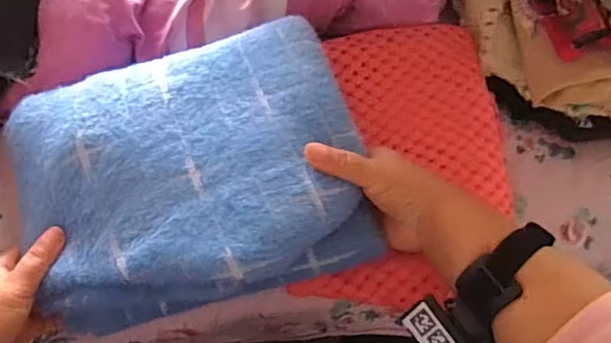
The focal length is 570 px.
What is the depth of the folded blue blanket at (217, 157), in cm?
43.7
